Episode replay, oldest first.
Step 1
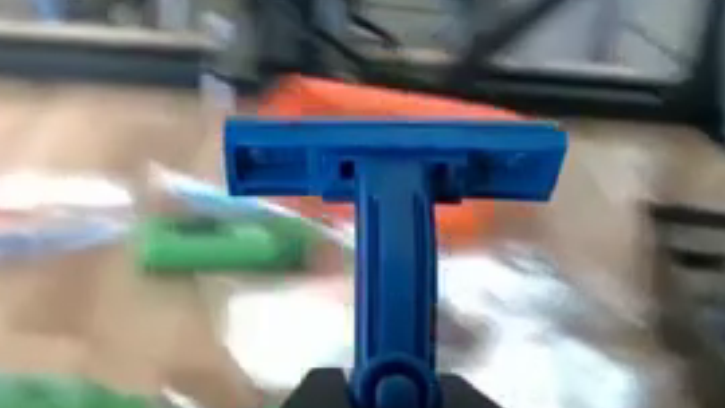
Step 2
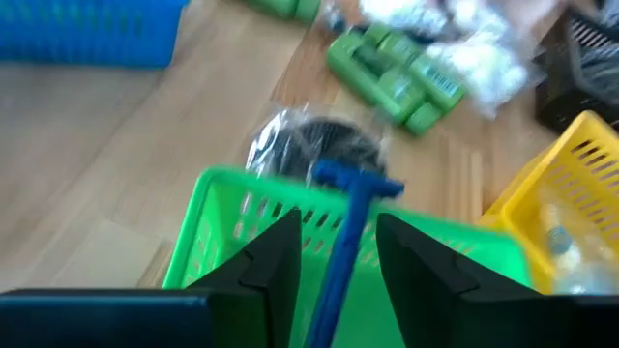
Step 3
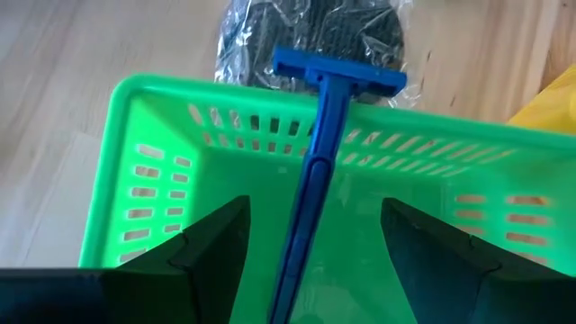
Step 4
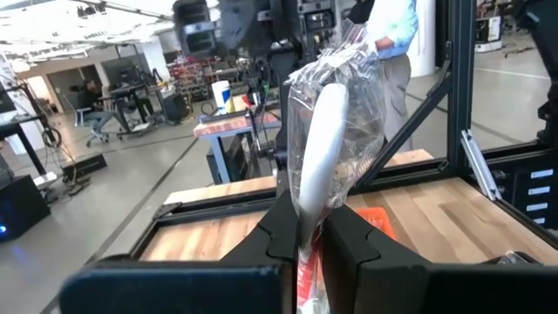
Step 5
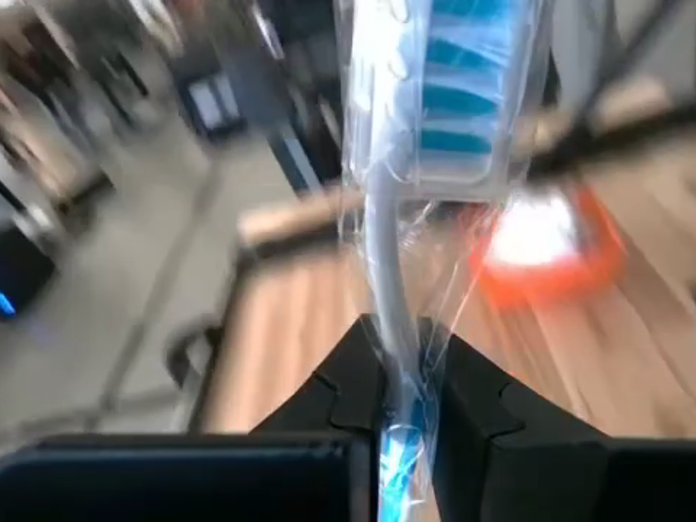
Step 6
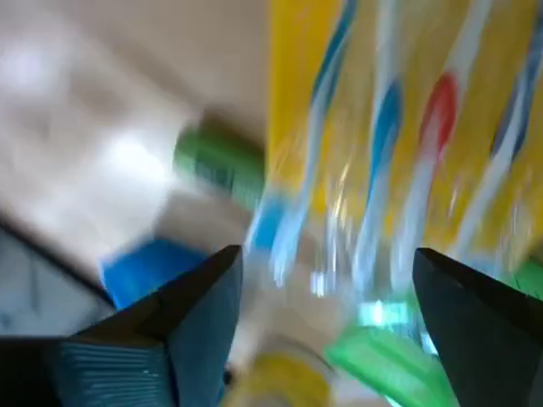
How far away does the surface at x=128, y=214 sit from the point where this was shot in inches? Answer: 14 inches
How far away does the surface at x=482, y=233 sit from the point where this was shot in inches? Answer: 6 inches
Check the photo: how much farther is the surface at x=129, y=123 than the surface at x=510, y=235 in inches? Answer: 5 inches
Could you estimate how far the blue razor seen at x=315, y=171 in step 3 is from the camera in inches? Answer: 3 inches
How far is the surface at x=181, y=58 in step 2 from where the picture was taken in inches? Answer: 9 inches
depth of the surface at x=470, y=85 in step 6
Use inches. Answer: 5 inches
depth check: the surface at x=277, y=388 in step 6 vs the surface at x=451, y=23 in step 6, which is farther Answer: The surface at x=277, y=388 in step 6
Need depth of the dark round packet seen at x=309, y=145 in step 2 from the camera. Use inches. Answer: 8 inches
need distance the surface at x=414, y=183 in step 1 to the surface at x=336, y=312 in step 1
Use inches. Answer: 13 inches
